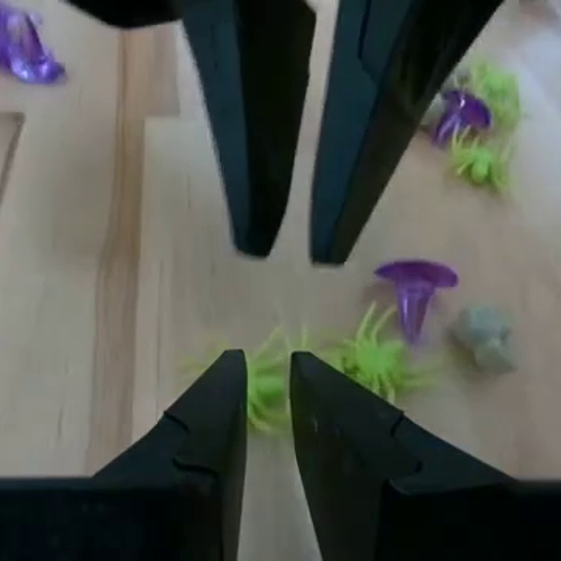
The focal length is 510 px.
### Splitting the image down the middle and listing items per half, on which half's list, right or left, does the green spider at 480,162 not appear?
Left.

### In a selfie-style mirrored version of this photo, is the green spider at 480,162 on the left side?
Yes.

### Plotting raw top-origin pixel (x, y) centers on a standard y-up chart, which point sits nearer the chart's top, the green spider at 480,162 or the thin purple trinket at 418,275?
The thin purple trinket.

### If you kept only the pixel columns with index above width / 2, would the thin purple trinket at 418,275 still be visible?
Yes.

### Turning the picture 90 degrees anticlockwise into portrait, which half would hold the thin purple trinket at 418,275, the bottom or top?
Top.

### Measuring distance in pixels from the image's bottom edge, which of the thin purple trinket at 418,275 or the green spider at 480,162 is closer?
The thin purple trinket.

